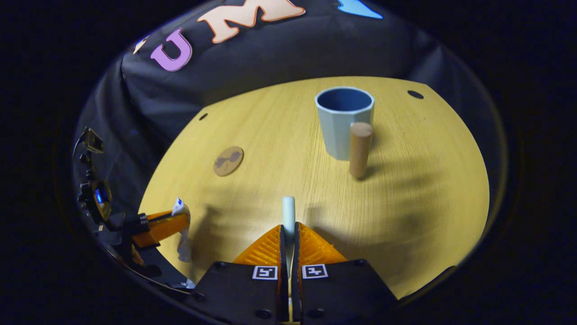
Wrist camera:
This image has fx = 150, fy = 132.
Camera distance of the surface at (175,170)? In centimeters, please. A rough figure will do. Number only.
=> 39
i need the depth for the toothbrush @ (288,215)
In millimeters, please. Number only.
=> 138
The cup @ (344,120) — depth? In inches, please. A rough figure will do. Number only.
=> 6
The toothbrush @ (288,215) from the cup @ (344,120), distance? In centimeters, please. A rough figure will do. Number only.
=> 13
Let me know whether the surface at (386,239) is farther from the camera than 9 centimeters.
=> yes
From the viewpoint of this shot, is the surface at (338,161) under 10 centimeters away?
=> no
